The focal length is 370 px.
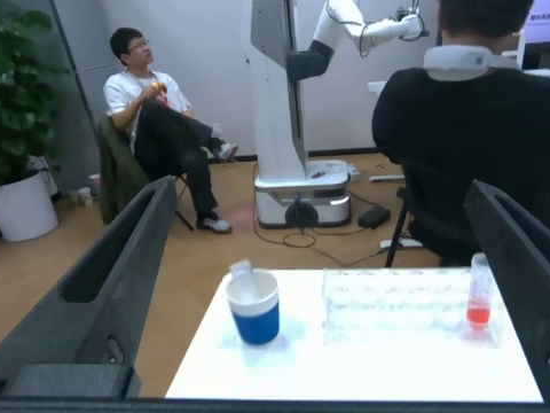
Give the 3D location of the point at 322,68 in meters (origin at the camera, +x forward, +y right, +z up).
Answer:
(1.916, 0.249, 0.719)

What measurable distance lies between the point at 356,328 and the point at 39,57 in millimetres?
3122

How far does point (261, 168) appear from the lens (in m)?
2.23

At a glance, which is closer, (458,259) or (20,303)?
(458,259)

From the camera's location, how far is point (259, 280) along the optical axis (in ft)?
1.78

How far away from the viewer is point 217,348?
541 mm

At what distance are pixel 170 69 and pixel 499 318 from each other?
3.33 metres

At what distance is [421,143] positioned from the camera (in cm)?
95.1

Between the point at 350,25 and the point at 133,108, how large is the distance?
4.265ft

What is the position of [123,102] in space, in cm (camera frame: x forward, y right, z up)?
(229.6, -92.9, 63.6)

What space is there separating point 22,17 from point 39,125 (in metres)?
0.73

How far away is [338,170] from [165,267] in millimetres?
1173

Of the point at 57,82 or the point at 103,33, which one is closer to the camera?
the point at 57,82

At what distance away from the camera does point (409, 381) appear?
453mm

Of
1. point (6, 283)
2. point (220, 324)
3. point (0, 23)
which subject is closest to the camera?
point (220, 324)

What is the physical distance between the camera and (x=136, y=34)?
2332mm

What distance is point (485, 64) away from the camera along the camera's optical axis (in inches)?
31.43

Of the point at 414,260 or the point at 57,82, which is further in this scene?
the point at 57,82

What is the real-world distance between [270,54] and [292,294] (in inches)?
61.98

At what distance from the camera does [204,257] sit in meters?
2.12

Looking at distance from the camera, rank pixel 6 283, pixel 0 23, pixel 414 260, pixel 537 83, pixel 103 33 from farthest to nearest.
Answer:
1. pixel 103 33
2. pixel 0 23
3. pixel 6 283
4. pixel 414 260
5. pixel 537 83

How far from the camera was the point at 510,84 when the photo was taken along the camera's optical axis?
2.603ft

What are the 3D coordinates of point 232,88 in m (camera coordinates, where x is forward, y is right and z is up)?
(3.299, -0.378, 1.042)
